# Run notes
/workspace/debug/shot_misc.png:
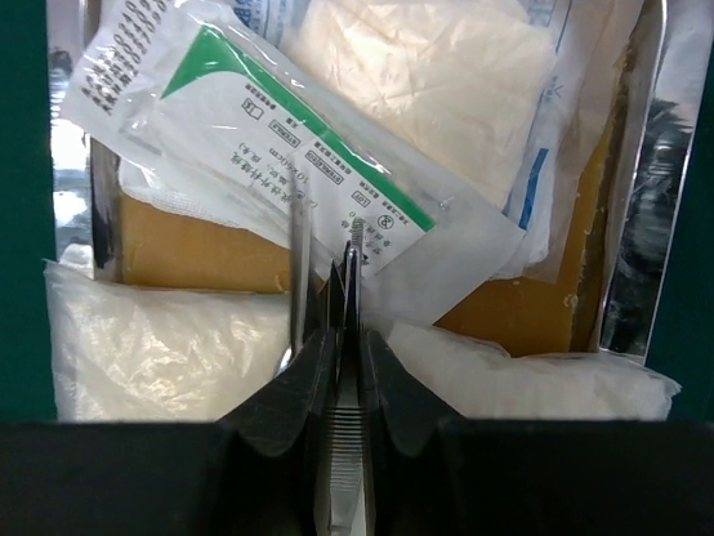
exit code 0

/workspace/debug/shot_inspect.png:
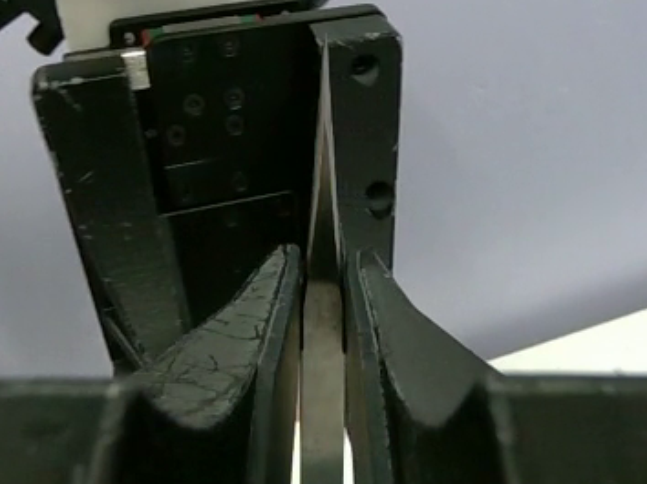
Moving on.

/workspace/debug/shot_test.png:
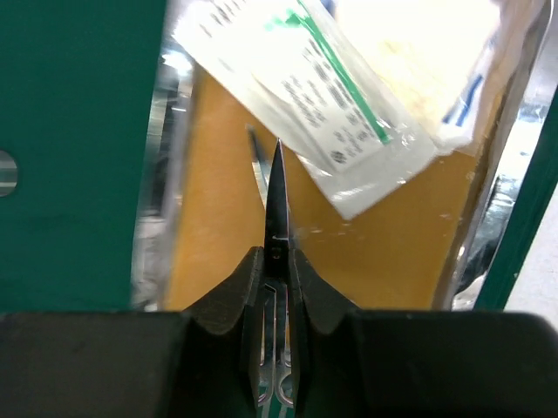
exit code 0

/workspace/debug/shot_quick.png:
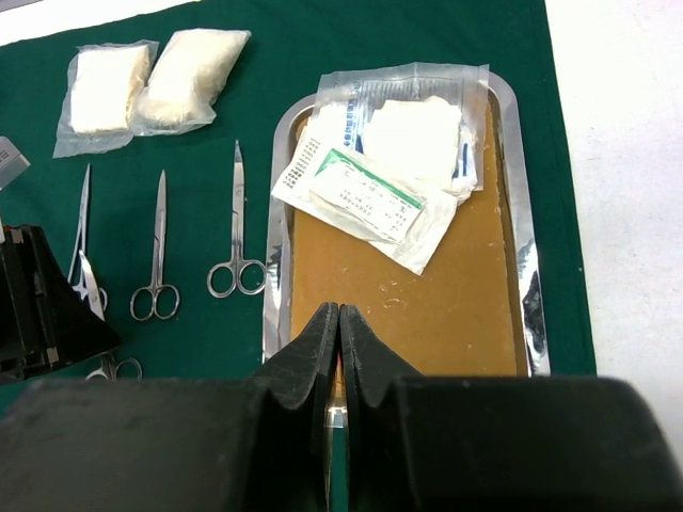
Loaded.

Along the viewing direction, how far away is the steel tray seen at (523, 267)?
27.5 centimeters or so.

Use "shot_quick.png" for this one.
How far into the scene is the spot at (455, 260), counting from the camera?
29.2 centimeters.

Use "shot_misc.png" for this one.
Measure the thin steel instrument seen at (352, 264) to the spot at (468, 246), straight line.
approx 3.4 centimeters

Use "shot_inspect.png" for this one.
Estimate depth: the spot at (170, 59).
Depth: 16.2 centimeters.

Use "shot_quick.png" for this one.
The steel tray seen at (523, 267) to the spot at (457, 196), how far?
Roughly 6.5 centimeters.

